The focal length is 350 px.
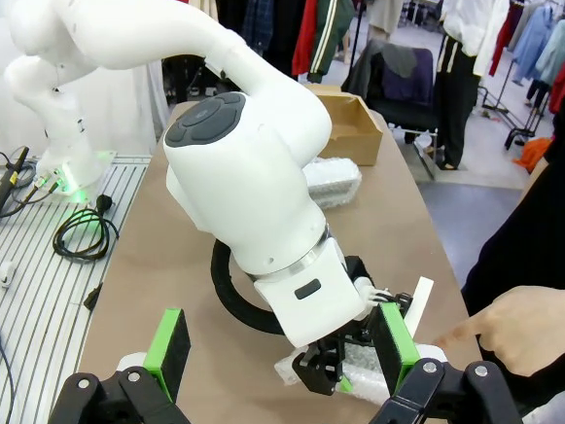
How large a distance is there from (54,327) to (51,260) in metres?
0.18

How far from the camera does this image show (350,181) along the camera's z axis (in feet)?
2.08

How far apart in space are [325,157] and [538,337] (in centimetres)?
58.5

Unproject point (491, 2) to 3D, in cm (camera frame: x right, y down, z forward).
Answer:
(121.0, -120.9, 153.1)

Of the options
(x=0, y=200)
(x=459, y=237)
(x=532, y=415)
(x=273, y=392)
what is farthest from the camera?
(x=459, y=237)

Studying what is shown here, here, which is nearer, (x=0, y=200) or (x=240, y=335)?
(x=240, y=335)

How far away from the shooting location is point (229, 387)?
416 mm

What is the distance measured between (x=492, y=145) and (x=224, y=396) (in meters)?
3.25

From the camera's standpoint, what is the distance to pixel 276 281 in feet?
0.91

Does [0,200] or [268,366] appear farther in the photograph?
[0,200]

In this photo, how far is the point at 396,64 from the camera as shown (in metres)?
2.29

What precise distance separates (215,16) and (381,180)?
142.2 centimetres

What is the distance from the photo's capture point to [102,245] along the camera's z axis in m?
0.73

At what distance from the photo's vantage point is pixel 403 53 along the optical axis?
227.7cm

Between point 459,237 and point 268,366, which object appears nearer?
point 268,366

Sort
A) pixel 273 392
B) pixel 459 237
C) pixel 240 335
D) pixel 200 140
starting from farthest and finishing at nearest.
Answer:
pixel 459 237 > pixel 240 335 > pixel 273 392 > pixel 200 140

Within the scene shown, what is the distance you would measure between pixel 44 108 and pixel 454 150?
2498 mm

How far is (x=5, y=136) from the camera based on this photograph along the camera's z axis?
1409mm

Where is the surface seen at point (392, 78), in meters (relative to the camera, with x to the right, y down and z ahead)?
(0.786, -0.954, 2.329)

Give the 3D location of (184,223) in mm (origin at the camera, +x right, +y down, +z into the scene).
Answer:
(-177, 20, 623)

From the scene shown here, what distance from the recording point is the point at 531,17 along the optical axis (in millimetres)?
2248

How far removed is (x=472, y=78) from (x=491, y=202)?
0.87 metres

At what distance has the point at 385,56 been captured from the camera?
225.9cm
